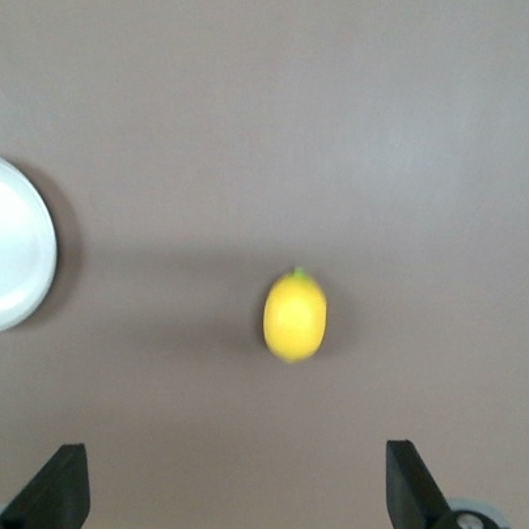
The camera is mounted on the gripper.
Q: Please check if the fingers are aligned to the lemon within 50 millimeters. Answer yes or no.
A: yes
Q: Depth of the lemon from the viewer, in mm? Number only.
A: 463
